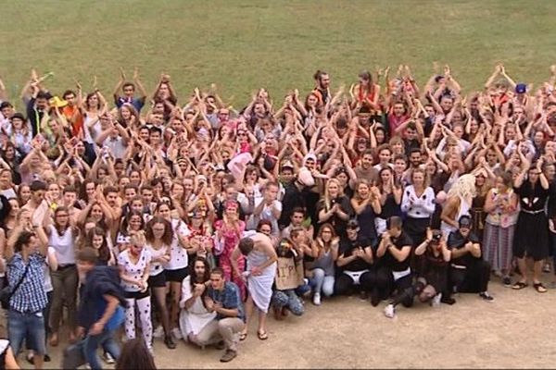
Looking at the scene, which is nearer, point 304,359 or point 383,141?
point 304,359

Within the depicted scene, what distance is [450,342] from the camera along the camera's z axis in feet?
33.4

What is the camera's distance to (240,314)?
10156mm

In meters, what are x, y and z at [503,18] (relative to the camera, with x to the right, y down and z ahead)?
(6.98, -5.17, 27.31)

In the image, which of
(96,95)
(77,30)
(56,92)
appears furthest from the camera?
(77,30)

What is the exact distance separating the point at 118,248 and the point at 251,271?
1629 millimetres

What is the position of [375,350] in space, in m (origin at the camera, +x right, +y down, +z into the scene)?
(1.11, 1.88, 10.05)

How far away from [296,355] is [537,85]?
46.0ft

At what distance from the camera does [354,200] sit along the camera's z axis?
11.6 metres

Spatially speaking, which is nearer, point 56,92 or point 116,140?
point 116,140

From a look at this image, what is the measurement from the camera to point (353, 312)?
11203 millimetres

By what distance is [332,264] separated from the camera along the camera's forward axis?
11.6 metres

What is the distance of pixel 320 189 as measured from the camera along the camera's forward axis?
11992 millimetres

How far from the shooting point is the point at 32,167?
1213 centimetres

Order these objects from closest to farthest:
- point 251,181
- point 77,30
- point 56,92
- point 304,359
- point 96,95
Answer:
point 304,359
point 251,181
point 96,95
point 56,92
point 77,30

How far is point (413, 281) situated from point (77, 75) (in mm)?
14345

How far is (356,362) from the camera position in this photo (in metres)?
9.49

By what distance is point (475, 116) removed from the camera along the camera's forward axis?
46.0 feet

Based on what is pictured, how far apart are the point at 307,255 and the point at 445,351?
8.02 feet

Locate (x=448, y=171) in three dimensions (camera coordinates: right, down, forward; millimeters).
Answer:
(2366, -186, 12227)

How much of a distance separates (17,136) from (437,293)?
6.58 m

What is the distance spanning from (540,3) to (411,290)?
19641 millimetres

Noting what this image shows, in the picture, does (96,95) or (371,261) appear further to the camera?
(96,95)
